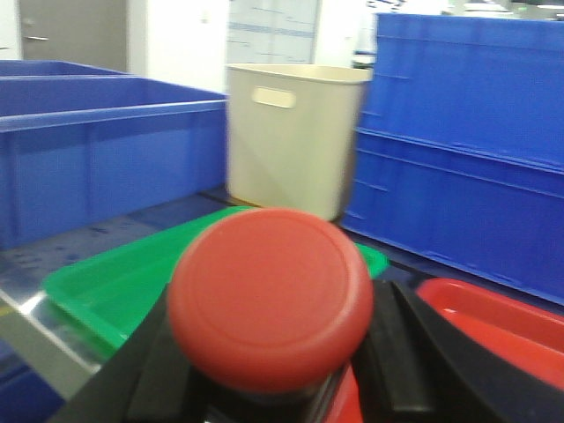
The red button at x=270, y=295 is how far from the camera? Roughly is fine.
8 cm.
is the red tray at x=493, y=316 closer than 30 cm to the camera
No.
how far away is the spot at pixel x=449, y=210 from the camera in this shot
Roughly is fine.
60 cm.
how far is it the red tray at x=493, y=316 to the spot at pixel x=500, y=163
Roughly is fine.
19 cm.
